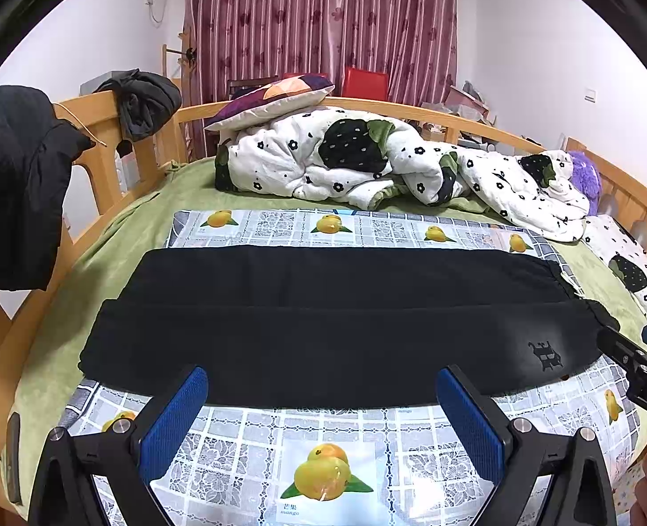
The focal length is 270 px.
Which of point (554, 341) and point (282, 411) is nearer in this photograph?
point (282, 411)

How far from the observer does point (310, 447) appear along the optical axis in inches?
9.05

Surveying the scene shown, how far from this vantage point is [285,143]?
2.112 feet

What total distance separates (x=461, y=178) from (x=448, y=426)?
71.4 centimetres

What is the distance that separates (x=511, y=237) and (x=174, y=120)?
1193mm

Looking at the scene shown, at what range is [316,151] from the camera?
2.137 feet

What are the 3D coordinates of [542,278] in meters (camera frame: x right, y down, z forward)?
(0.484, 0.020, 0.462)

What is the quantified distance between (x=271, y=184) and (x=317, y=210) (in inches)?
6.06

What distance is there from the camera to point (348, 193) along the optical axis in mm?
663

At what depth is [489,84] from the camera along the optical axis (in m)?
1.664

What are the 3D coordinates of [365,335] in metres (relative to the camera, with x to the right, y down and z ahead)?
(0.054, 0.091, 0.334)

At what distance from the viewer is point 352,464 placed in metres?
0.214

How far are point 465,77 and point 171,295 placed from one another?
111.09 inches

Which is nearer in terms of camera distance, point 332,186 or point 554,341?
point 554,341

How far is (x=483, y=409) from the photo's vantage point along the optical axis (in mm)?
70

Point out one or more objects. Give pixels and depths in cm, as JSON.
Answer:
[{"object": "black pants", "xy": [327, 327], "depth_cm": 33.9}, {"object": "mango-print mat", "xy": [327, 460], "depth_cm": 21.5}]

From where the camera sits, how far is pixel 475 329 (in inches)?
13.28

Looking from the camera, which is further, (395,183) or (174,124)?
(174,124)
